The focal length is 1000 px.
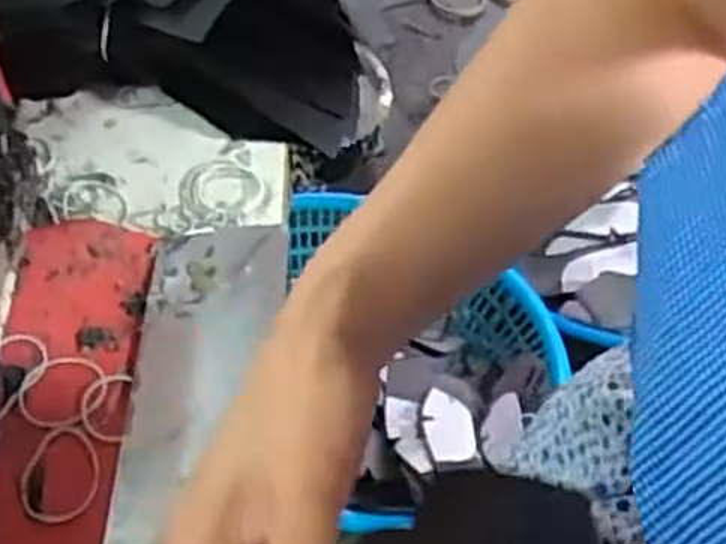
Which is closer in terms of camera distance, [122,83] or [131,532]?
[131,532]

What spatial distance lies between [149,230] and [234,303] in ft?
0.302

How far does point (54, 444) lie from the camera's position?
57.4cm

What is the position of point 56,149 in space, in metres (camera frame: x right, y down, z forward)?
(-0.221, -0.089, 0.707)

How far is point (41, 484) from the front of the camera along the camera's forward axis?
1.832ft

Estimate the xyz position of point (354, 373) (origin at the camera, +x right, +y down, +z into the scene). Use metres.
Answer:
(-0.003, 0.034, 0.339)

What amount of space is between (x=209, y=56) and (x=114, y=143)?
0.317 feet

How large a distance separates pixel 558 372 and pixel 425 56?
0.763m

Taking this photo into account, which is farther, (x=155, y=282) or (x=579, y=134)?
(x=155, y=282)

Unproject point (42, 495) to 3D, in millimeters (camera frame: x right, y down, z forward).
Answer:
(-178, 124, 556)

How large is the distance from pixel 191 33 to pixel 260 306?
202 mm

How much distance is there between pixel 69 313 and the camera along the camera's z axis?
616 mm

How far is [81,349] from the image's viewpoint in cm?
60.8

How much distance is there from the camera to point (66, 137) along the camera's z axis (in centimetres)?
71.3

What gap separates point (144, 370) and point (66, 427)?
0.055 meters

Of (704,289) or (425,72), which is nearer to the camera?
(704,289)

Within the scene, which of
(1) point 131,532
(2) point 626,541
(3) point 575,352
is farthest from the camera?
(3) point 575,352

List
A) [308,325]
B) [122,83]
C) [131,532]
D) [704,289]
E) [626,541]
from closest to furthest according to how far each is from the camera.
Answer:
[704,289]
[308,325]
[626,541]
[131,532]
[122,83]

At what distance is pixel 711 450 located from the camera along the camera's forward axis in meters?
0.305

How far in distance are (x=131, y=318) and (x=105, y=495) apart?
0.369 feet

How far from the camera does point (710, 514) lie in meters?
0.303

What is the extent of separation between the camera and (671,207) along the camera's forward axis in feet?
1.005

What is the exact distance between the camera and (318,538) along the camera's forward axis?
0.296 m
